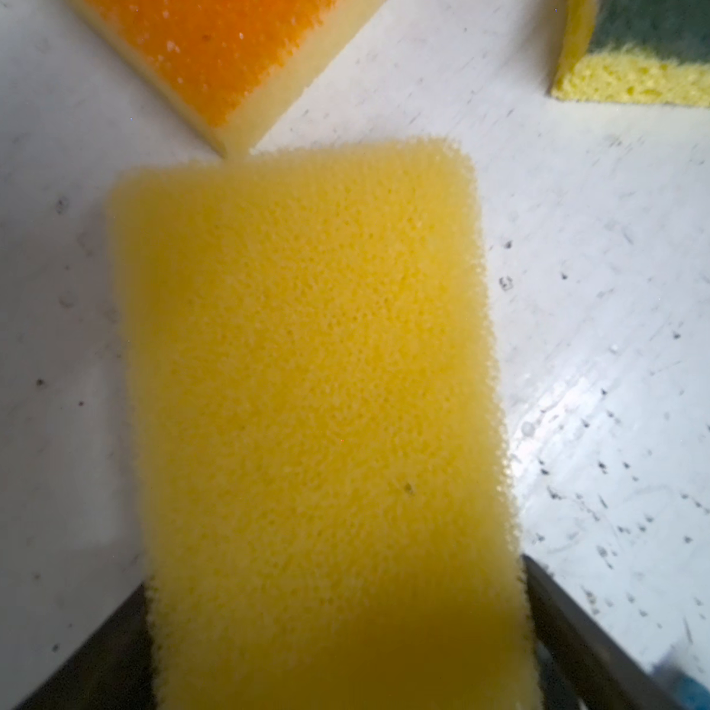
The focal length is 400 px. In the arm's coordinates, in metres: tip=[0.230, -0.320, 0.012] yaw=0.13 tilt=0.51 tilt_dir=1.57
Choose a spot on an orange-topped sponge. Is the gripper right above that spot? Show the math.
Orange-topped sponge: pixel (232, 57)
Spot straight below the gripper: (345, 563)
Error right in the picture ~ -0.023 m
Error up in the picture ~ 0.106 m
Picture right, in the arm's axes = (cos(yaw), sin(yaw)) = (cos(0.13), sin(0.13)) = (0.992, 0.130)
Picture up, in the arm's axes = (-sin(yaw), cos(yaw)) = (-0.130, 0.992)
Move = error right * picture right + error up * picture up = -0.023 * (0.992, 0.130) + 0.106 * (-0.130, 0.992) = (-0.037, 0.102) m
Target = tip + move = (0.230, -0.320) + (-0.037, 0.102) = (0.193, -0.218) m
Length of the move = sqrt((-0.037)**2 + 0.102**2) = 0.109 m
Lined up (within 0.02 m)? 0.109 >= 0.02, so no
